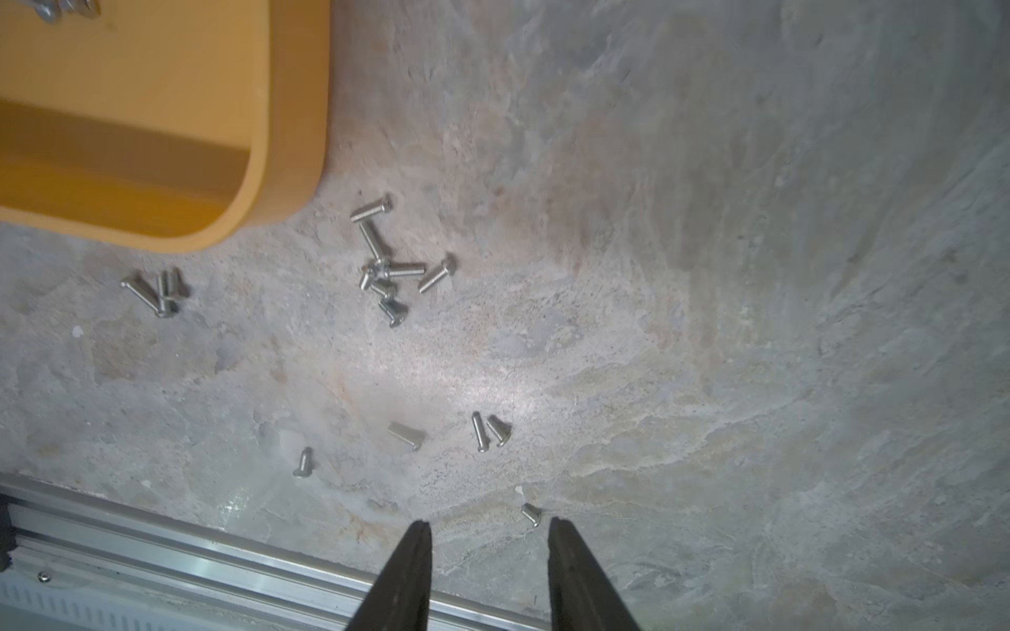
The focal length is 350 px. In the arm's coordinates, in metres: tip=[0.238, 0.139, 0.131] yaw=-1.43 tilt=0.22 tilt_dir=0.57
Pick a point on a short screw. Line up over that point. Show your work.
Short screw: pixel (475, 417)
Going straight down, the gripper lands at: (511, 366)
Offset right in the picture ~ -0.023 m
Offset up in the picture ~ -0.031 m
Picture right, in the arm's axes = (cos(yaw), sin(yaw)) = (cos(-1.43), sin(-1.43)) = (0.140, -0.990)
Picture up, in the arm's axes = (-sin(yaw), cos(yaw)) = (0.990, 0.140)
Move = offset right * picture right + offset up * picture up = -0.023 * (0.140, -0.990) + (-0.031) * (0.990, 0.140) = (-0.034, 0.018) m
New position = tip + move = (0.238, 0.139) + (-0.034, 0.018) = (0.204, 0.157) m
Distance to move = sqrt((-0.034)**2 + 0.018**2) = 0.038 m
Lined up to begin with (within 0.02 m)? 0.038 >= 0.02, so no
